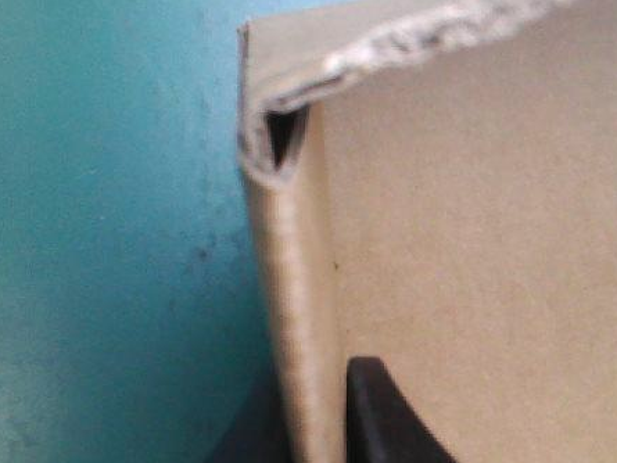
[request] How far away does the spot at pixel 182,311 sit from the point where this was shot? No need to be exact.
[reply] About 24 centimeters from the camera.
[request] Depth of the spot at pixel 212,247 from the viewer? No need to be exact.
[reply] That's 24 centimeters.
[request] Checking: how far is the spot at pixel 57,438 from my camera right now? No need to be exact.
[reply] That's 23 centimeters.
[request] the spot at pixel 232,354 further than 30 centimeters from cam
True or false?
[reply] False
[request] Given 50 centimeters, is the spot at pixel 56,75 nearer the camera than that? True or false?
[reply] True
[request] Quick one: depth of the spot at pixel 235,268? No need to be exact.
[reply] The camera is 24 centimeters from the spot at pixel 235,268.
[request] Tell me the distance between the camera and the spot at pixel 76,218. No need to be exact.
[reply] About 24 centimeters.
